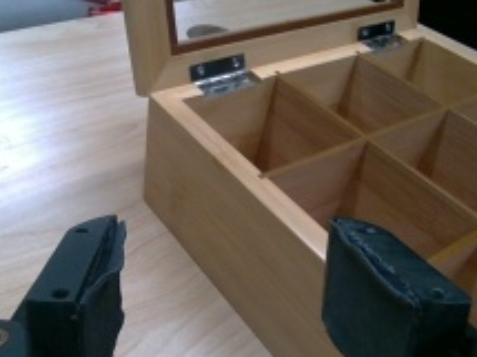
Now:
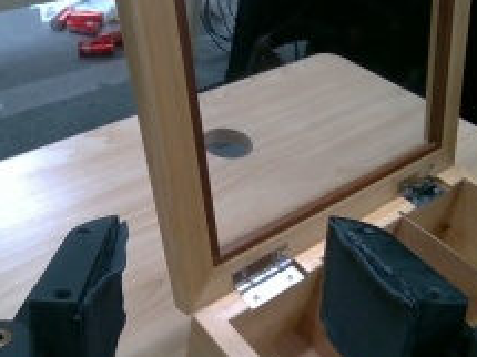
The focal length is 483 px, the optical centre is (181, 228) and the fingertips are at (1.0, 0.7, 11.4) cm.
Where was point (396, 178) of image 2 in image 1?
[355, 23]
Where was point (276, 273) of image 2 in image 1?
[232, 79]
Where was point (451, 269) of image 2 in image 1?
[399, 96]
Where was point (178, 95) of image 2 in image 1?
out of view
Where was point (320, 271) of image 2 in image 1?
[275, 86]
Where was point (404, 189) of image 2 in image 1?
[364, 38]
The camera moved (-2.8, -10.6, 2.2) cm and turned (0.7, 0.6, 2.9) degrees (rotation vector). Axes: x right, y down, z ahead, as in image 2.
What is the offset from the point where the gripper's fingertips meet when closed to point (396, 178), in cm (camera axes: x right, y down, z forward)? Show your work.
Match in image 1: (355, 23)
Lens distortion: small
With the camera's turn undone = (355, 23) rotated by (-0.7, -0.6, -2.9) degrees = (338, 22)
Parallax in y = 22 − 178 = -156 px
Pixels from centre = 22 − 228 = -206 px
Depth = (focal length × move down − pixels from centre × move ahead) / parallax = (483 × (-10.6) − (-206) × 2.2) / (-156) = (-5119.8 − (-453.2)) / (-156) = -4666.6 / (-156) = 29.9 cm
Right of the camera = (x − centre x) × depth / focal length = (396 − 181) × 29.9 / 483 = 13.3 cm
Down from the camera = (y − centre y) × depth / focal length = (178 − 228) × 29.9 / 483 = -3.1 cm
From the fingertips = (right, down, depth) − fingertips = (13.3, -3.1, 29.9) − (1.0, 0.7, 11.4) = (12.3, -3.8, 18.5) cm
Between the fingers? no
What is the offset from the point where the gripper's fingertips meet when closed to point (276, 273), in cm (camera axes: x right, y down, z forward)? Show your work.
Match in image 1: (232, 79)
Lens distortion: small
With the camera's turn undone = (232, 79) rotated by (-0.7, -0.6, -2.9) degrees = (219, 83)
Parallax in y = 83 − 273 = -190 px
Pixels from centre = 83 − 228 = -145 px
Depth = (focal length × move down − pixels from centre × move ahead) / parallax = (483 × (-10.6) − (-145) × 2.2) / (-190) = (-5119.8 − (-319)) / (-190) = -4800.8 / (-190) = 25.3 cm
Right of the camera = (x − centre x) × depth / focal length = (276 − 181) × 25.3 / 483 = 5.0 cm
Down from the camera = (y − centre y) × depth / focal length = (273 − 228) × 25.3 / 483 = 2.4 cm
From the fingertips = (right, down, depth) − fingertips = (5.0, 2.4, 25.3) − (1.0, 0.7, 11.4) = (4.0, 1.7, 13.9) cm
Between the fingers? no
